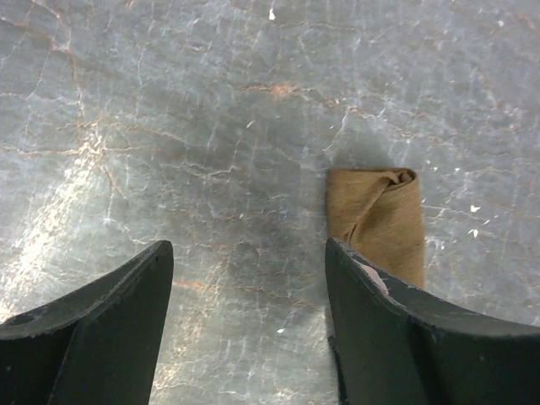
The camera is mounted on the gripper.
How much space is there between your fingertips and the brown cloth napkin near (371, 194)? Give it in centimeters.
18.3
